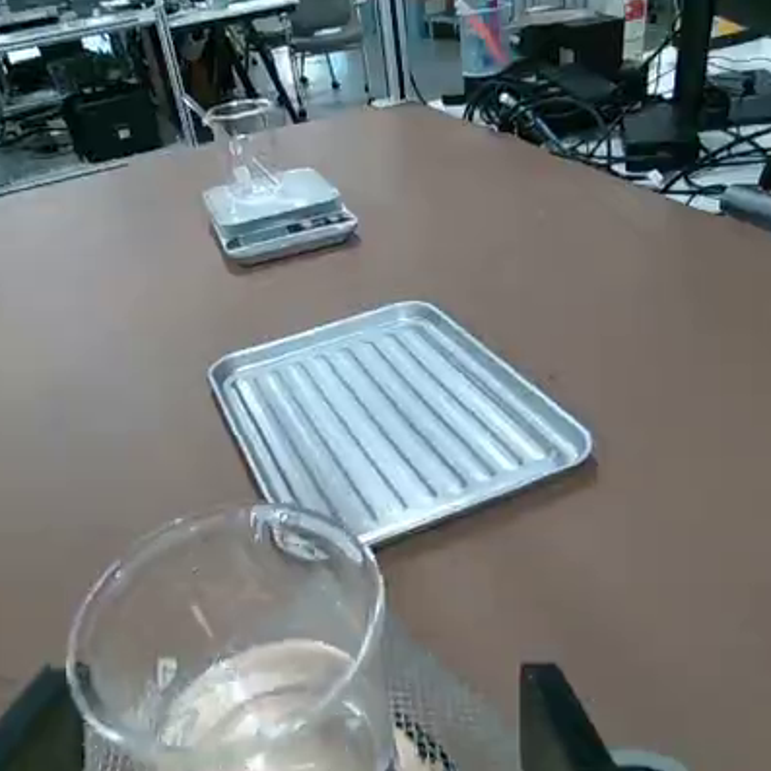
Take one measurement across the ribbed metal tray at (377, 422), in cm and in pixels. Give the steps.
Actual size ~ 19.6 cm
Edges: (251, 469), (513, 371)
Size in pixels = sqrt((513 - 251)**2 + (469 - 371)**2) = 280 px
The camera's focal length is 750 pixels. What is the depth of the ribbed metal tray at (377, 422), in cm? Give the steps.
Depth = focal length * actual size / size in pixels = 750 * 19.6 / 280 = 52.5 cm
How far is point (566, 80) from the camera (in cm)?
109.7
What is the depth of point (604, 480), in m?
0.446
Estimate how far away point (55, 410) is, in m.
0.609
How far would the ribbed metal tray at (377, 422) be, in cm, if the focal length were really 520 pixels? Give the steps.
Depth = focal length * actual size / size in pixels = 520 * 19.6 / 280 = 36.4 cm
